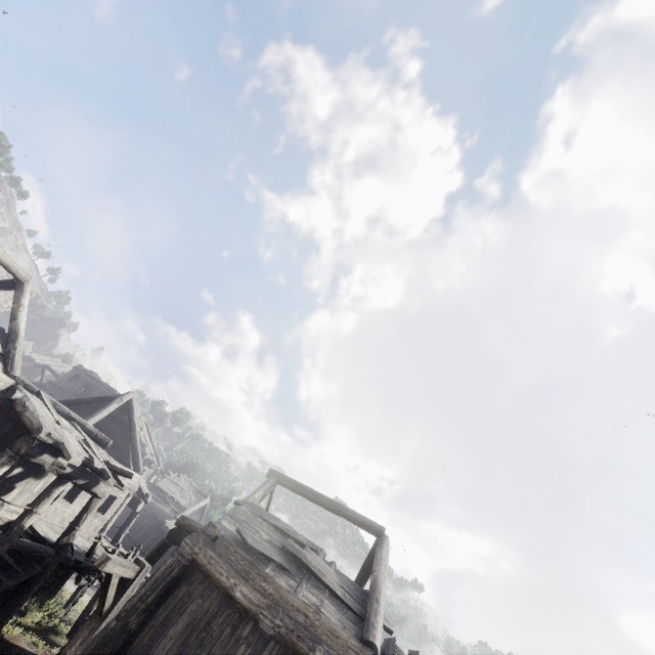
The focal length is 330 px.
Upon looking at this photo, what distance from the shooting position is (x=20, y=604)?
10.7 meters

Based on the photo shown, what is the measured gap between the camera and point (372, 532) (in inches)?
479

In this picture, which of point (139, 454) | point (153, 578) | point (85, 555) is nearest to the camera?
point (153, 578)

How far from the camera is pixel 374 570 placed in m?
9.98

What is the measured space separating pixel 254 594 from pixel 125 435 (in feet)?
48.8

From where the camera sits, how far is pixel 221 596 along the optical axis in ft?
24.8

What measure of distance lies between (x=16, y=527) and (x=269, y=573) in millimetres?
8075

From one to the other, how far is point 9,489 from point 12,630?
4.98 meters

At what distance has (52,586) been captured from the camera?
1457 cm

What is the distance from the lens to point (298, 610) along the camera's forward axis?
7504 millimetres

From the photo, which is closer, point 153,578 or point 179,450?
point 153,578

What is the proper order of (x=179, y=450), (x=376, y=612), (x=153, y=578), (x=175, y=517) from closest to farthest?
(x=153, y=578) → (x=376, y=612) → (x=175, y=517) → (x=179, y=450)

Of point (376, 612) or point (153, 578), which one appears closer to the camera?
point (153, 578)

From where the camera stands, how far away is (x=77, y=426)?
12719mm

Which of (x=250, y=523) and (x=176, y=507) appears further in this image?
(x=176, y=507)

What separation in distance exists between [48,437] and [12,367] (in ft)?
9.65

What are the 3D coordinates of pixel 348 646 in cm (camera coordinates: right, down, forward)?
(46, 695, 714)

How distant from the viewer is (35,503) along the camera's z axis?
10203 millimetres

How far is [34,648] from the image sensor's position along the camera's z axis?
38.0ft

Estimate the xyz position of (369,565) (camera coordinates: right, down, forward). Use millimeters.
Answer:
(1605, 8991, 12375)

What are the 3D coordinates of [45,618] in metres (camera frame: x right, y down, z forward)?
(-11.44, 11.81, 13.29)

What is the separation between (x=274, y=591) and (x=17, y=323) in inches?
491

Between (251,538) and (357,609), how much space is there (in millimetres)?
3242
